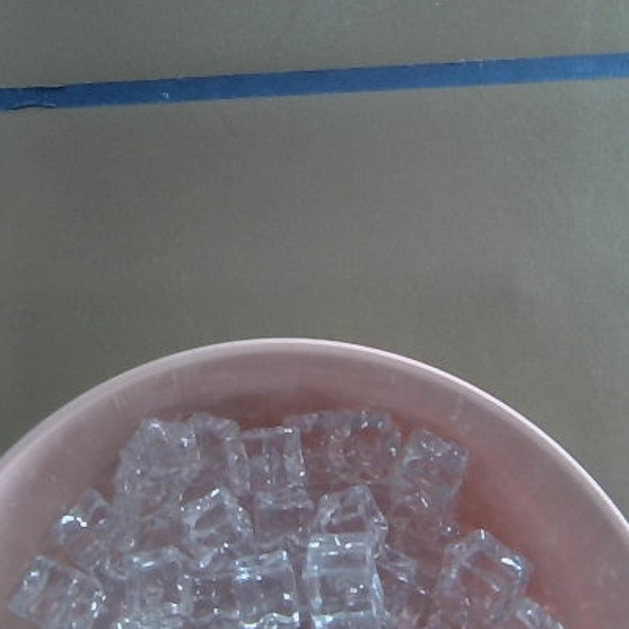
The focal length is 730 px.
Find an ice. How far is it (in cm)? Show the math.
Location: (485, 577)
Edge pixels: (447, 622), (504, 544)
Size in the image = sqrt((504 - 447)^2 + (622 - 544)^2) = 97 px
Physical size: about 3.1 cm
Depth = focal length * physical size / size in the image = 730 * 3.1 / 97 = 23.3 cm
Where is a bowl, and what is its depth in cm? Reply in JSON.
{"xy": [527, 491], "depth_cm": 20.8}
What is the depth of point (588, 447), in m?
0.281
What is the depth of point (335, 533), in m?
0.234
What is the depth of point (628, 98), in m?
0.295
